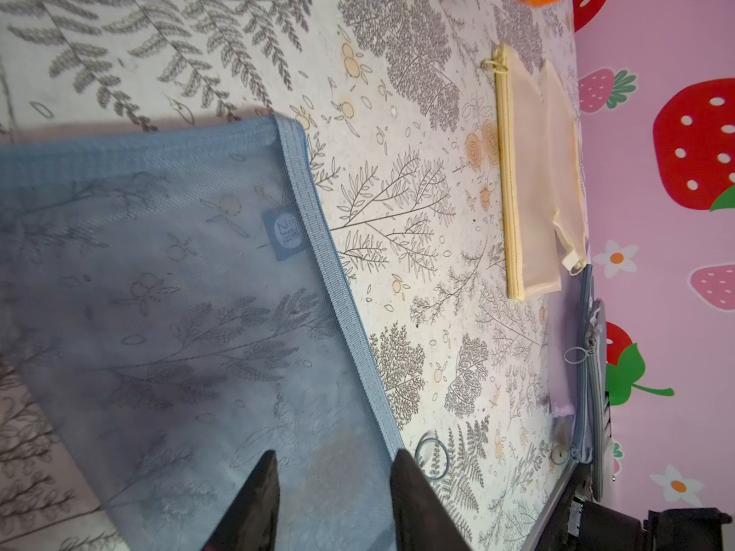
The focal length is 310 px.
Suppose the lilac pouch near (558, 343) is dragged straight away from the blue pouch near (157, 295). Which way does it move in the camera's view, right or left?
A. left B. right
B

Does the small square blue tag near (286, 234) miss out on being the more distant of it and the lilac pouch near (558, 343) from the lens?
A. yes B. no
A

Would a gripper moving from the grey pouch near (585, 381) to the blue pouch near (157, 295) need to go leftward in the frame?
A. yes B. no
A

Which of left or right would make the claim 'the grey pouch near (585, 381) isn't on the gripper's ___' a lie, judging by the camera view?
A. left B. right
B

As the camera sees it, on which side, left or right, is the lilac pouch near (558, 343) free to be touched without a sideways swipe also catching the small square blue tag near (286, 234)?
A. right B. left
A

